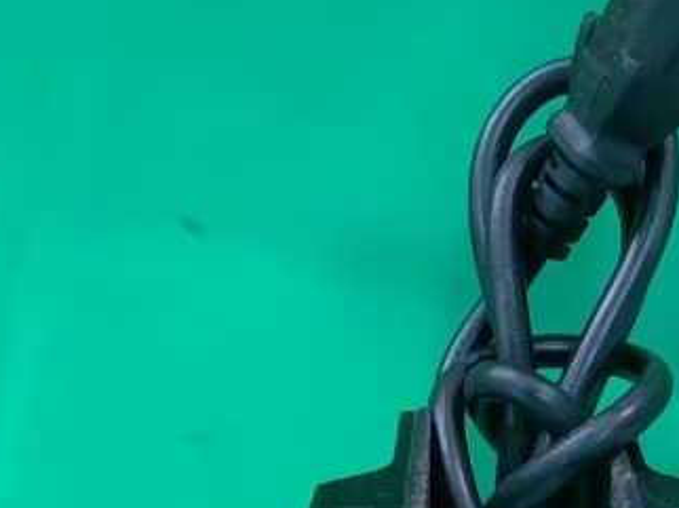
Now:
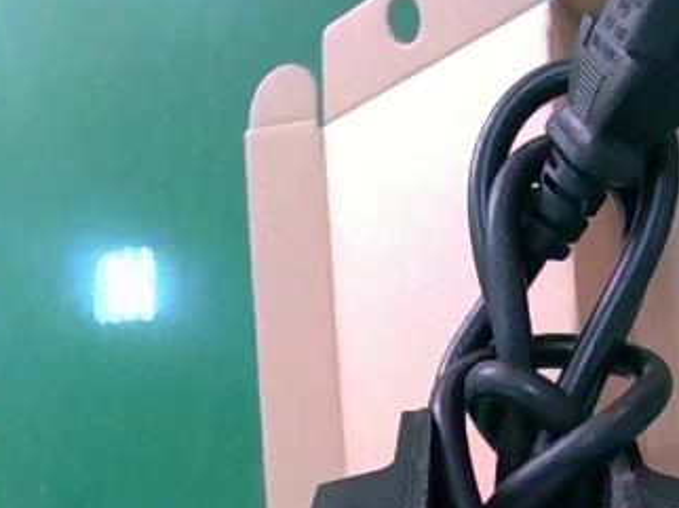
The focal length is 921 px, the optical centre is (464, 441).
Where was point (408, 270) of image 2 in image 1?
out of view
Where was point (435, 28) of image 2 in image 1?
out of view
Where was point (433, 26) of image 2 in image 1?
out of view
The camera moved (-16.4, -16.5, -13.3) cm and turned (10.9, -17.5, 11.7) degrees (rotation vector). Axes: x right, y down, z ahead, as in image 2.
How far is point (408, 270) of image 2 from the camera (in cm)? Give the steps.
Match in image 1: out of view, so can't triangulate
Depth ≈ 46.7 cm
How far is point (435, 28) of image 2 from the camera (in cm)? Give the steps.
Match in image 1: out of view, so can't triangulate
Depth ≈ 45.7 cm
